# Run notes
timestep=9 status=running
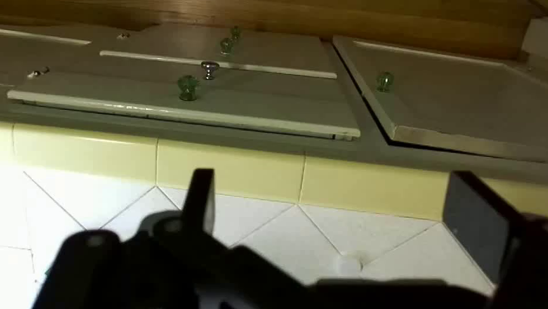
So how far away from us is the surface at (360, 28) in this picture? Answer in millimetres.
1294 millimetres
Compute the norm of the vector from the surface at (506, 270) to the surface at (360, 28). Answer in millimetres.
1281 millimetres
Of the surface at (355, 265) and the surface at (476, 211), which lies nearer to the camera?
the surface at (476, 211)
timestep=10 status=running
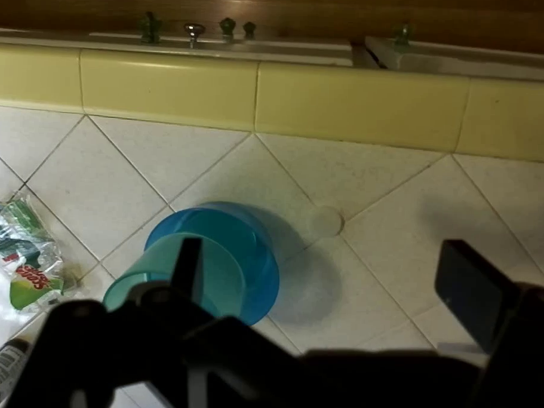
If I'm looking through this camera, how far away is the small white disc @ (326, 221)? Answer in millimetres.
382 millimetres
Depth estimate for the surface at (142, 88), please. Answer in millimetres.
362 millimetres
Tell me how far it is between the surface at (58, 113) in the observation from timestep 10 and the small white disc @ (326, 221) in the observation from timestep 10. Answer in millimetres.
260 millimetres
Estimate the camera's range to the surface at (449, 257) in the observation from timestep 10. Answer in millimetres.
157 millimetres
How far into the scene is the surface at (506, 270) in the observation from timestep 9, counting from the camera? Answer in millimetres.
96 millimetres
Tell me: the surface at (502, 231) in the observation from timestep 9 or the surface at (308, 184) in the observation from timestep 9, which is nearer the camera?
the surface at (502, 231) in the observation from timestep 9
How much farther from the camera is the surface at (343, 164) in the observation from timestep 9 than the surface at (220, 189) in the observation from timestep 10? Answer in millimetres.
59 millimetres
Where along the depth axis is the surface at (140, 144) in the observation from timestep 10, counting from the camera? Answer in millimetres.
385 millimetres
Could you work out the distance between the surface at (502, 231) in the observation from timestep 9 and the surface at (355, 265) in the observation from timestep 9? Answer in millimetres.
380 millimetres
